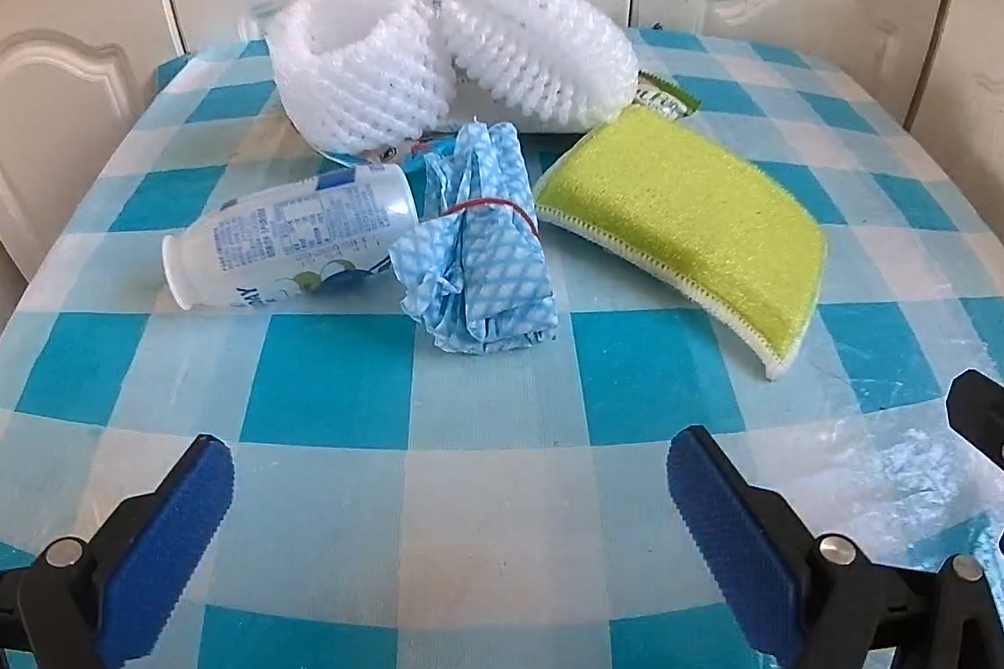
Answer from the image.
From this camera angle, which side of the yellow-green sponge should you search to find the white plastic bottle at (291, 240): right or left?
[A] right [B] left
B
If you cut out the yellow-green sponge and the white plastic bottle at (291, 240) and pasted them in a row reversing their left-to-right order, which would be leftmost, the yellow-green sponge or the white plastic bottle at (291, 240)?
[A] the yellow-green sponge [B] the white plastic bottle
A
